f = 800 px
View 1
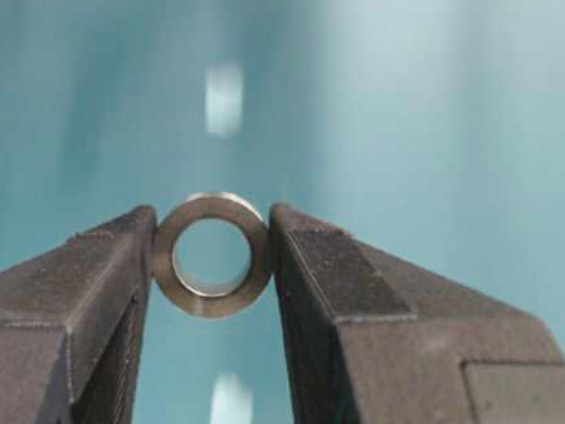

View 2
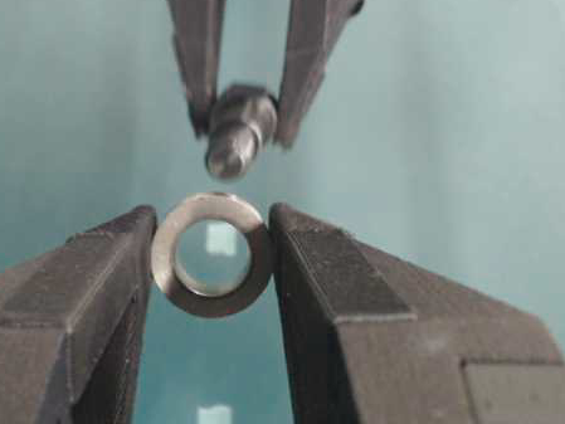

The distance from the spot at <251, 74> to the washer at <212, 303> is 24 centimetres.
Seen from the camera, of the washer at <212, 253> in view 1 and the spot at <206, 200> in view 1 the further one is the washer at <212, 253> in view 1.
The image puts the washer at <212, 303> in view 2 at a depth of 16 centimetres.
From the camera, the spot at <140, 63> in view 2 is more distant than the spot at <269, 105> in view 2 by 18 centimetres.
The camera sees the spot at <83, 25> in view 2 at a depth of 39 centimetres.
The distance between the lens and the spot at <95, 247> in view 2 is 12 centimetres.
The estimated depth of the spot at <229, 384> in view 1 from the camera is 25 centimetres.
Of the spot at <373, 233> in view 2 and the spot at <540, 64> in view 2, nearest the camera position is the spot at <373, 233> in view 2.
